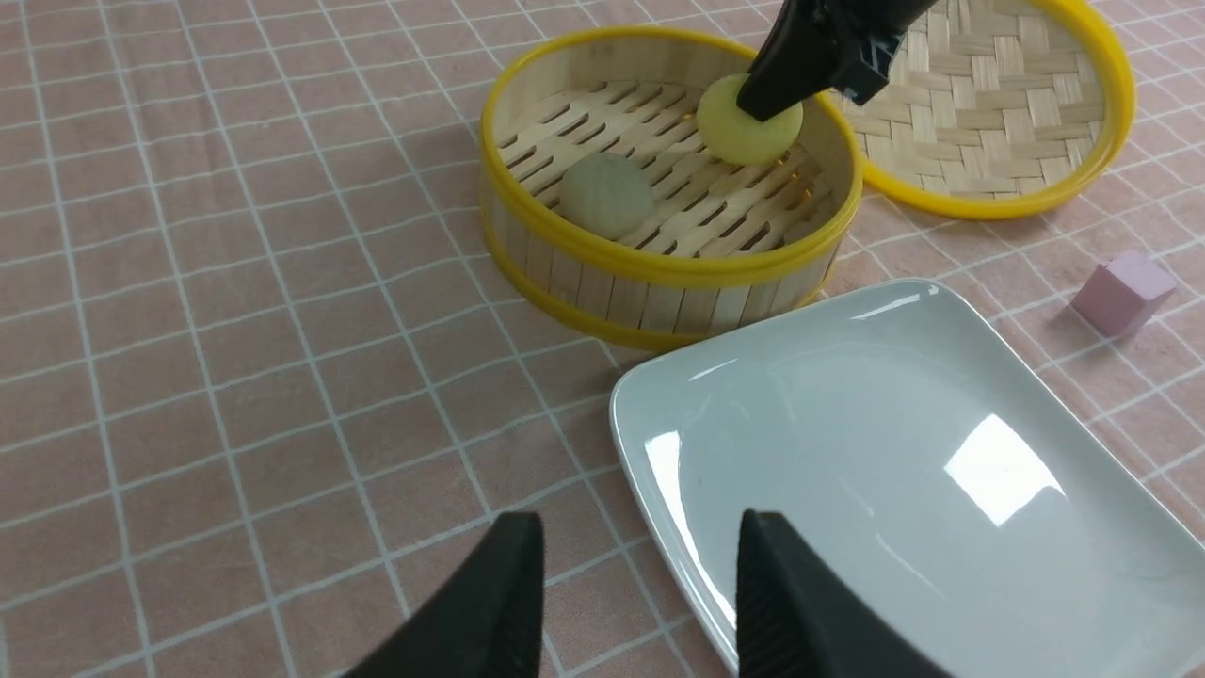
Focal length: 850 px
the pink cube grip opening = 0.040 m
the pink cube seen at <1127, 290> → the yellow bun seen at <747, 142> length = 0.233 m
